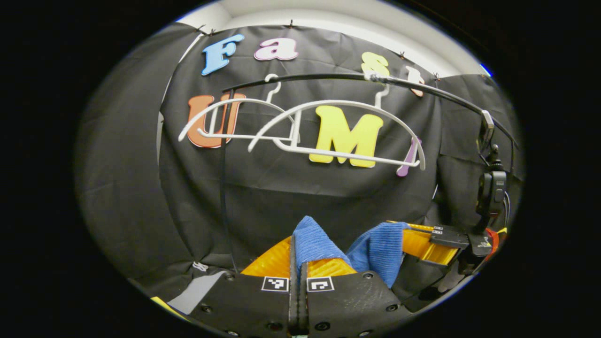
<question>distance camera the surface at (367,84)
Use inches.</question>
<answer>22.4</answer>
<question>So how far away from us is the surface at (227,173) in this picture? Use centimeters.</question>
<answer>60.2</answer>
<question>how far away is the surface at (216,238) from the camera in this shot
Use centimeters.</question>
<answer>72.2</answer>
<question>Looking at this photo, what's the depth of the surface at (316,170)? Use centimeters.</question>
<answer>63.9</answer>
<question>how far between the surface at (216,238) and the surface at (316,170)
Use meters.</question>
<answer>0.742</answer>
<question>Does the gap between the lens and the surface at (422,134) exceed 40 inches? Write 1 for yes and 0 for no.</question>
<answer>0</answer>
